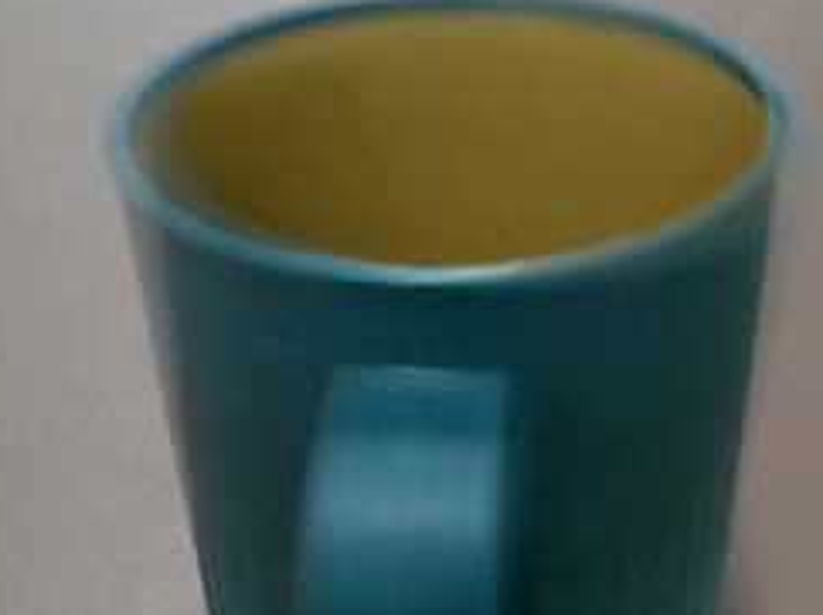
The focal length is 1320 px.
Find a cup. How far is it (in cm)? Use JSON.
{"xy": [454, 229], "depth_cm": 19.8}
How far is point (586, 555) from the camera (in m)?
0.153
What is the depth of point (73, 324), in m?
0.275
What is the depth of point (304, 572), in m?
0.119
